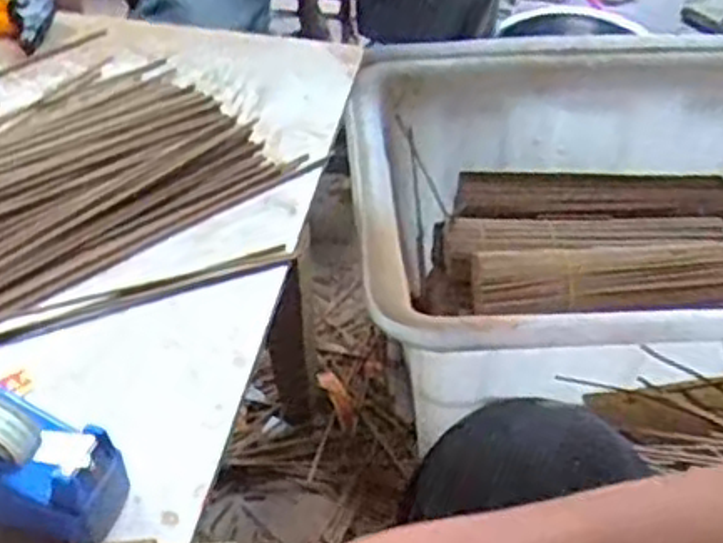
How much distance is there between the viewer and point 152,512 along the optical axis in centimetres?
50.4

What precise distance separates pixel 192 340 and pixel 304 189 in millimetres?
168

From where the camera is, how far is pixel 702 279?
38.68 inches

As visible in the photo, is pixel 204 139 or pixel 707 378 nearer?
pixel 204 139

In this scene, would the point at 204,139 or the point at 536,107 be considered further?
the point at 536,107

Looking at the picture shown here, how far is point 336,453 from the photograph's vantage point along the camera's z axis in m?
1.042

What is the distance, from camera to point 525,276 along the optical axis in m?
0.985

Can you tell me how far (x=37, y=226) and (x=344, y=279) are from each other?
23.47 inches

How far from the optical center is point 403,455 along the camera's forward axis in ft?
3.438

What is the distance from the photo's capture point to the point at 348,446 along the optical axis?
41.15 inches

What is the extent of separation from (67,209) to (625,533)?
1.506ft

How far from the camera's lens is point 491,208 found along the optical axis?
3.517ft

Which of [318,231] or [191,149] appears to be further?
[318,231]

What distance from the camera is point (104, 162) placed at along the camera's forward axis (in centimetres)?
68.7

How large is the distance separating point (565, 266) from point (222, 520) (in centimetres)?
44.1

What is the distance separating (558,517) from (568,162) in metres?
0.800

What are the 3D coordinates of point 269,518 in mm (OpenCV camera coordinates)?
(-97, 260, 989)

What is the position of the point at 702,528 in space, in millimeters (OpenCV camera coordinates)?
(119, 90, 337)

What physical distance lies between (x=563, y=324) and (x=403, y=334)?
0.129 m

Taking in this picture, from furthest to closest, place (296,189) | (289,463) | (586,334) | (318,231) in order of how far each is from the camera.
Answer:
(318,231), (289,463), (586,334), (296,189)

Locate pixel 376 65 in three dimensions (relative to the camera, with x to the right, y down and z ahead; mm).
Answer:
(15, -219, 1042)

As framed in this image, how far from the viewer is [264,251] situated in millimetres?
651

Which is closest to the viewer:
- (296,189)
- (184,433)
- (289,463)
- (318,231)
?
(184,433)
